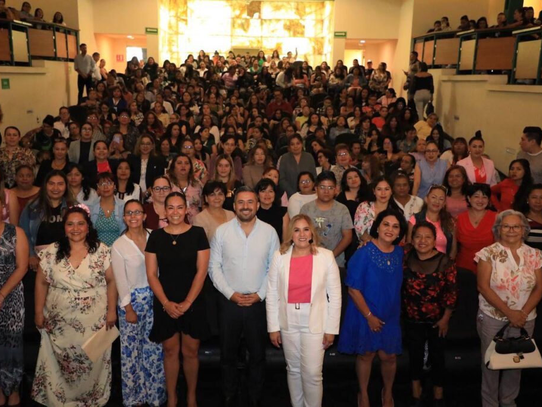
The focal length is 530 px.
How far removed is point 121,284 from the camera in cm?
379

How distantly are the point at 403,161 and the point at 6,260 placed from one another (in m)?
4.50

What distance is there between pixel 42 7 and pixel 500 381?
1643 centimetres

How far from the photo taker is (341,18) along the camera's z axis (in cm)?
1933

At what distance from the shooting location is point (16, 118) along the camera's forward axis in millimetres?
10957

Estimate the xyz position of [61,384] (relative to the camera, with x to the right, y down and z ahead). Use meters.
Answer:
(-1.55, 1.34, 3.88)

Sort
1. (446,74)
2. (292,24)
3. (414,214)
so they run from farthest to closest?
(292,24)
(446,74)
(414,214)

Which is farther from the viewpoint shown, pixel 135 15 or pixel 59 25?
pixel 135 15

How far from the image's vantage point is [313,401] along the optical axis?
3764mm

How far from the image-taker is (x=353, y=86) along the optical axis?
14208mm

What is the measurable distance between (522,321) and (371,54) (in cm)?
1865

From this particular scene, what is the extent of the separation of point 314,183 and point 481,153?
228cm

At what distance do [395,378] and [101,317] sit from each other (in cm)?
241

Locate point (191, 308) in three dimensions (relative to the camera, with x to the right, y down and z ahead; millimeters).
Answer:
(-575, 753, 3797)

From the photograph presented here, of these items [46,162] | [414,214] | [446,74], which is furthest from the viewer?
[446,74]

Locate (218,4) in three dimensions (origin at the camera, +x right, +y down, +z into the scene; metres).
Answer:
(-2.23, -8.43, 22.38)

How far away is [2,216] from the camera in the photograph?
3893mm

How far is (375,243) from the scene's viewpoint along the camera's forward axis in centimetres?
385

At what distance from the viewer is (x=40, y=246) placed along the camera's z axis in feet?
14.5

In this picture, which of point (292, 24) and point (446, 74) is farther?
point (292, 24)

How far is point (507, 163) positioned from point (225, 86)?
879 centimetres

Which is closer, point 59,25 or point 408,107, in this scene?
point 408,107

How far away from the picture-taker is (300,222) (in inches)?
144
